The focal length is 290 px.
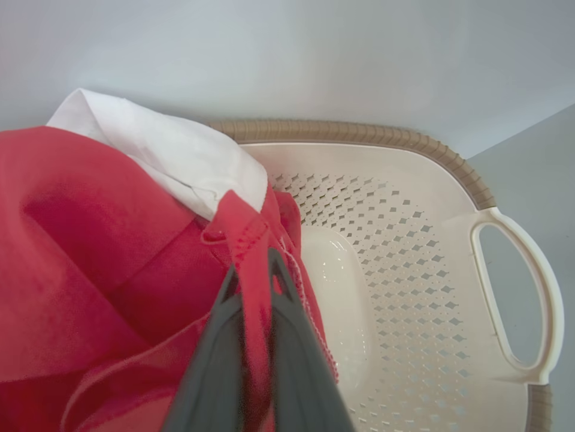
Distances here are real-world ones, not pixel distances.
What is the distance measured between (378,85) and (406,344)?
19.6cm

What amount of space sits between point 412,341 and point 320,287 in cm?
9.3

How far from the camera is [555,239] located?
44.5cm

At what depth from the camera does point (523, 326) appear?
1.202 feet

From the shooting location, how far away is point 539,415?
0.164 metres

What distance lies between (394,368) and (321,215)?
139mm

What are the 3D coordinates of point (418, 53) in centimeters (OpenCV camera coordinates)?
(5.8, -7.3, 13.2)

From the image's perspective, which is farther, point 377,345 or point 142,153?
point 377,345

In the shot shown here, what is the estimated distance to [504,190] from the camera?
435 mm

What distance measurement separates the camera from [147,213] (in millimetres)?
120

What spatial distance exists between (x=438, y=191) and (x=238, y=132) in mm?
136

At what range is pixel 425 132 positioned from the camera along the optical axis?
212mm

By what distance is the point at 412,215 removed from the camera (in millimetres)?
221

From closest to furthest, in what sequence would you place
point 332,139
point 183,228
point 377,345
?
1. point 183,228
2. point 332,139
3. point 377,345

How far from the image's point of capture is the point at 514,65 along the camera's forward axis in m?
0.150

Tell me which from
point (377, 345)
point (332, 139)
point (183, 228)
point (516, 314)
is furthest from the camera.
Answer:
point (516, 314)

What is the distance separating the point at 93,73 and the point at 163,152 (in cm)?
4.2

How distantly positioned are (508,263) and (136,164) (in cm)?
44.8

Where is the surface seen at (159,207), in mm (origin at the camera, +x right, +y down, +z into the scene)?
(-56, -4, 123)

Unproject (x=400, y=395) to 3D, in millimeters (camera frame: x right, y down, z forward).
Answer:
(86, 138, 232)

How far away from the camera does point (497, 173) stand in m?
0.441

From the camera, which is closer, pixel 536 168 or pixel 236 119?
pixel 236 119

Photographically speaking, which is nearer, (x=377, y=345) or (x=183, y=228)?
(x=183, y=228)
